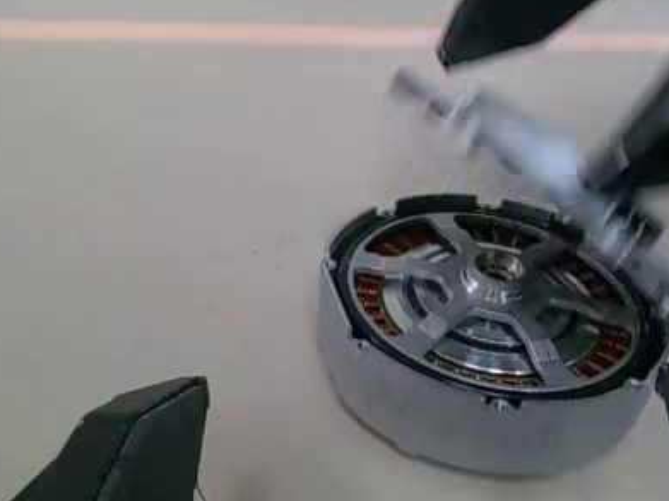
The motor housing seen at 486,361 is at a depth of 14.7 centimeters.
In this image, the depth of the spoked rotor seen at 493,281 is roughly 16.9 centimeters.
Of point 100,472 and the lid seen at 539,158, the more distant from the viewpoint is the lid seen at 539,158.
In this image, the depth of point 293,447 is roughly 15.7 centimeters.
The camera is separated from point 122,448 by 7.4 centimeters.
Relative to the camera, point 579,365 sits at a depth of 14.9 centimeters.
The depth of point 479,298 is 16.5 centimeters.
